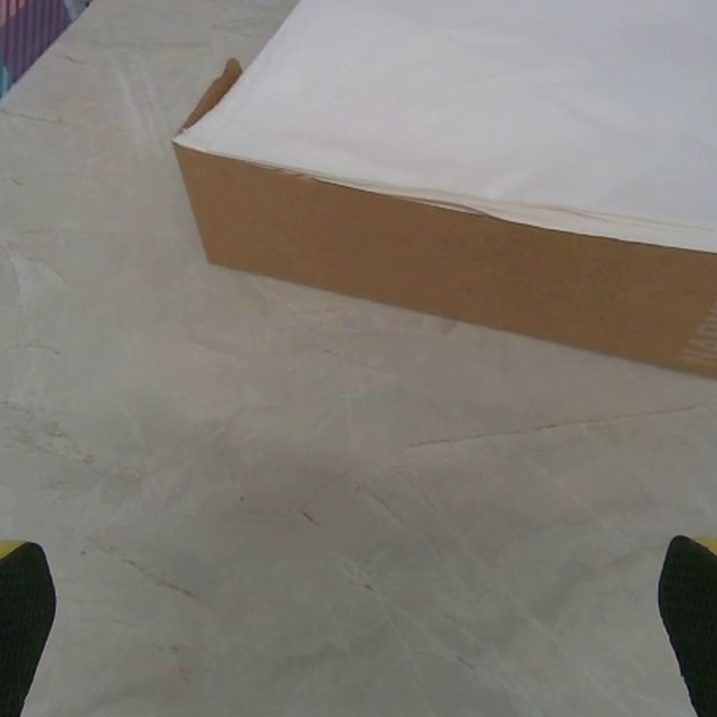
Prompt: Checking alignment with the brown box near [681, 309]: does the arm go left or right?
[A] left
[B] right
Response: B

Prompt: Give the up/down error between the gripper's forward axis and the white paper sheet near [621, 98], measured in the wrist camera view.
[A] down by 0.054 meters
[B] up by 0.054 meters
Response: B

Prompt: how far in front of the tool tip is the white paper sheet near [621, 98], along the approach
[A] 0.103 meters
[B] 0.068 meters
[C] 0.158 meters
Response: C

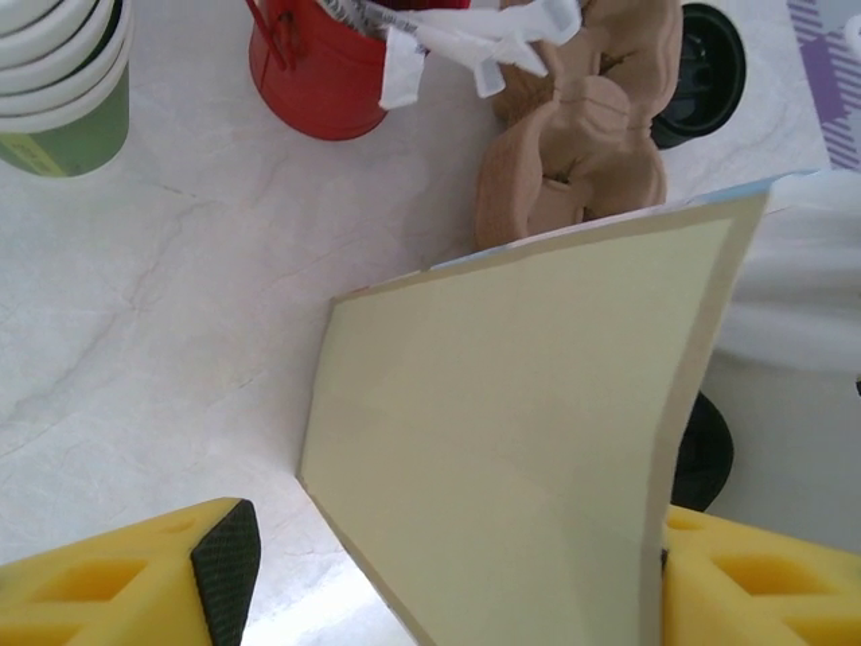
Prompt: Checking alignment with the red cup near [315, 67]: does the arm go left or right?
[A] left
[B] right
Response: A

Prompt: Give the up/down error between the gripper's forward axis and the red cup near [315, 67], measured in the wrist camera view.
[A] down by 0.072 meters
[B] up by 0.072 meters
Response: B

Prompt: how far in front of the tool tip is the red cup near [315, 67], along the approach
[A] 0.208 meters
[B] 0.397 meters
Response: A

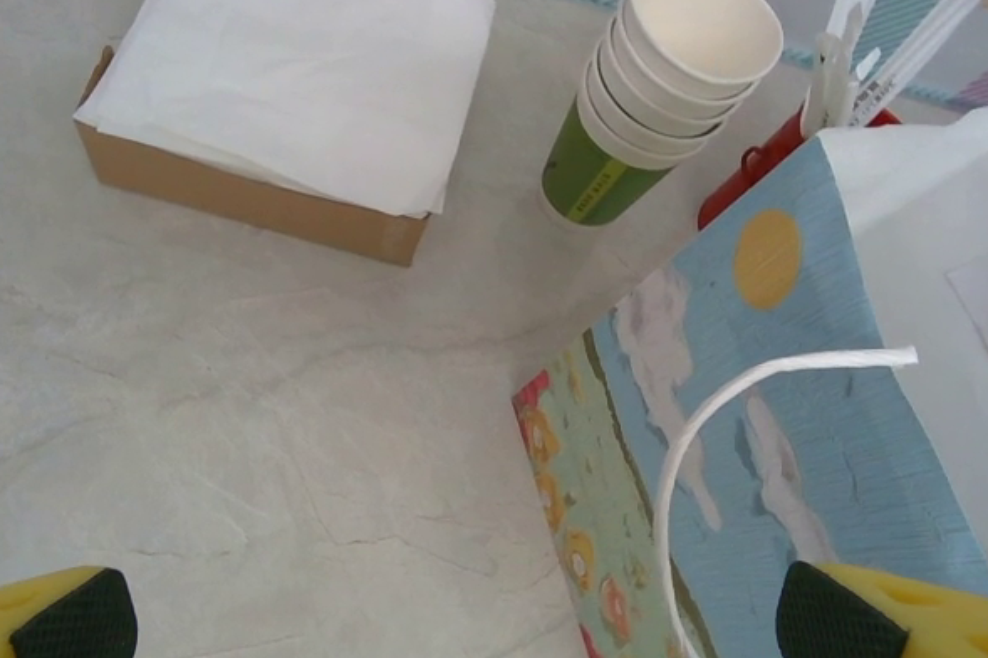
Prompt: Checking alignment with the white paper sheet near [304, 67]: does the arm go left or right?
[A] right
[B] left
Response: B

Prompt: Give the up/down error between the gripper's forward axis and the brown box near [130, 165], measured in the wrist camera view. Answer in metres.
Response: up by 0.001 meters

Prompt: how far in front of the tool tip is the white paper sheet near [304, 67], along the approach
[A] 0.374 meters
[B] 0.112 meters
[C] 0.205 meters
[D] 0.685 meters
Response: A

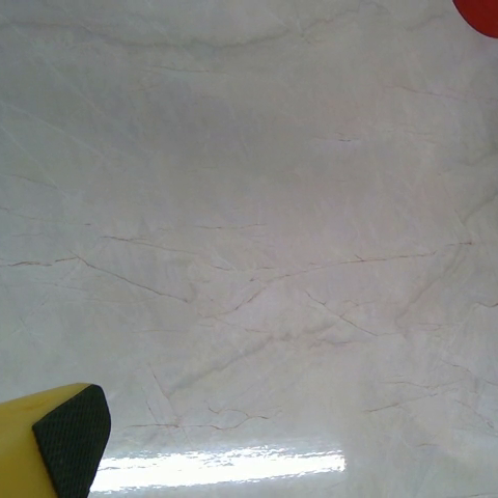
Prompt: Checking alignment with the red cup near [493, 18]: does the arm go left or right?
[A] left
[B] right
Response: B

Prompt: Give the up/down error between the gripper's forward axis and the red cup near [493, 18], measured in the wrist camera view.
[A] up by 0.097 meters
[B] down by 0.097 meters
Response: A

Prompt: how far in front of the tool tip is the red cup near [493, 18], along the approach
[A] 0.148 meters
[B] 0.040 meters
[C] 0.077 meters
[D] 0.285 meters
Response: D

